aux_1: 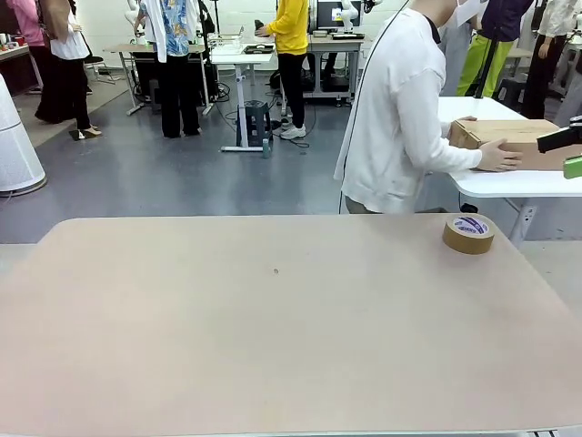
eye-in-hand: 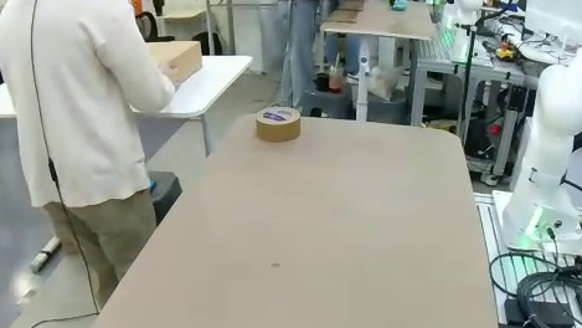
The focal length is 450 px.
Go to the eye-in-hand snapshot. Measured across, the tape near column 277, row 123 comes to 10.4 centimeters.
